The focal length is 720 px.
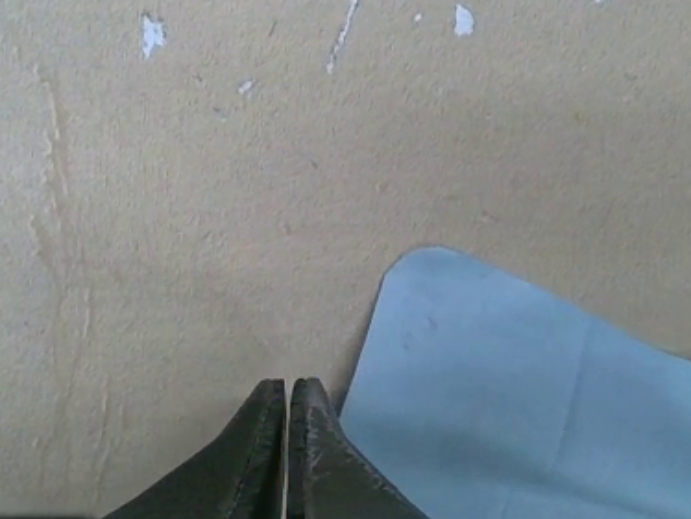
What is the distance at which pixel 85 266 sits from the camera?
15.8cm

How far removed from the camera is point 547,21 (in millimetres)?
174

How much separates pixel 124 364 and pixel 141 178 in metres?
0.042

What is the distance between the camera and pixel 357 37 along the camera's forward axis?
16.5 cm

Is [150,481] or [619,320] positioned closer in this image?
[150,481]

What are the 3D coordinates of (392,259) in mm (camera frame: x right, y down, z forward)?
(11, 0, 172)

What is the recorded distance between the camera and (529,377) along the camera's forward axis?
17.9 centimetres

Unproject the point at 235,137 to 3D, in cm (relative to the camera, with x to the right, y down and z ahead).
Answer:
(-2.5, -2.7, 16.2)

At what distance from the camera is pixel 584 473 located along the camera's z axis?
0.181 m

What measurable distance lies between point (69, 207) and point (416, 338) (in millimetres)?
85

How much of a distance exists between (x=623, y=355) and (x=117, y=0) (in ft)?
0.486

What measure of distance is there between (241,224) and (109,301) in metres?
0.034

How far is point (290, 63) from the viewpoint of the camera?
0.163m

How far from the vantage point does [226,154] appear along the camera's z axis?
16.2 cm

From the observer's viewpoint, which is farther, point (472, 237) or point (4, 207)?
point (472, 237)

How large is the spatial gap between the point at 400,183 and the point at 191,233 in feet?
0.164

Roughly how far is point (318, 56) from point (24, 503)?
0.399 feet

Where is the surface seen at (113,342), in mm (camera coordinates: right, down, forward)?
(-52, 19, 160)

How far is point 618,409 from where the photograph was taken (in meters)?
0.183

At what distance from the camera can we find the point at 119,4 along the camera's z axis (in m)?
0.154
